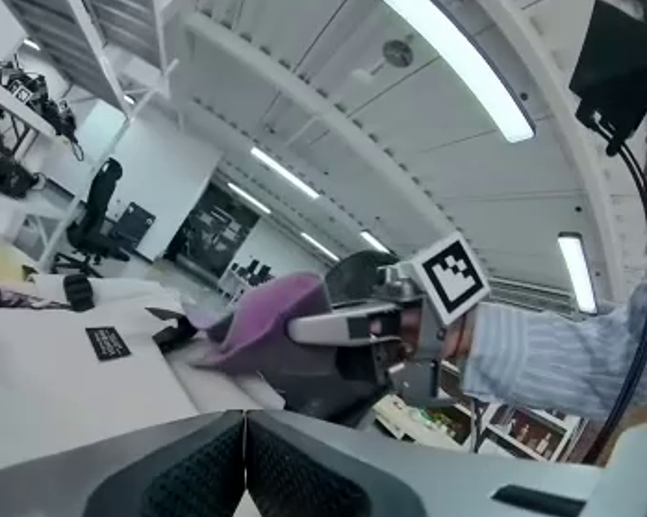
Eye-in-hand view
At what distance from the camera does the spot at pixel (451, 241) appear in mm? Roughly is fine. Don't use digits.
two hundred seventy millimetres
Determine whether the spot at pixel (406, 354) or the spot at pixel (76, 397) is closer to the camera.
the spot at pixel (76, 397)
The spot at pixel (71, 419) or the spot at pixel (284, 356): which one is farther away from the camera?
the spot at pixel (284, 356)
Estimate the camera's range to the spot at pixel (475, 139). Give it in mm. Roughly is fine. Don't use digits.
two thousand three hundred seventy-seven millimetres
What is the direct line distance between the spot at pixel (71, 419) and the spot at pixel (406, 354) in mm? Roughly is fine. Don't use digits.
two hundred eighty millimetres
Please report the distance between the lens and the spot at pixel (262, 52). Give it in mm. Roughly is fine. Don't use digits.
two thousand four hundred seventy-five millimetres
